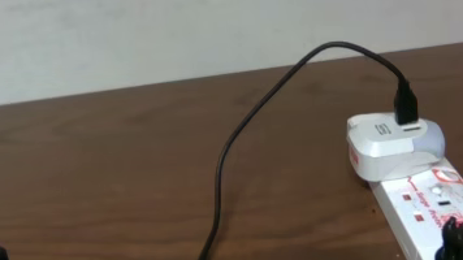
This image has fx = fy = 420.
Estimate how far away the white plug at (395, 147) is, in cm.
30.8
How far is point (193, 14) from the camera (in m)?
0.580
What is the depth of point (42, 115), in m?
0.604
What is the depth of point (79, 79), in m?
0.635
